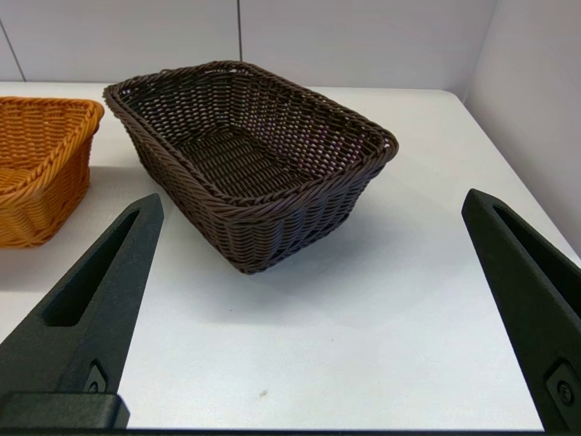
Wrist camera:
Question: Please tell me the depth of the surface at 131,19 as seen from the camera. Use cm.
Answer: Looks like 61.4 centimetres.

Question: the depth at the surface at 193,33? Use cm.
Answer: Estimated at 63.0 centimetres.

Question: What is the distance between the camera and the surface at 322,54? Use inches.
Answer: Depth: 25.8 inches.

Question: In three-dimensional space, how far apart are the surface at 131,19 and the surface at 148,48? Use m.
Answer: Somewhere around 0.049 metres.

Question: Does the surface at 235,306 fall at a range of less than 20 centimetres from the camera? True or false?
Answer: False.

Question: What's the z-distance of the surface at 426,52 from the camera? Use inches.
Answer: Estimated at 25.8 inches.

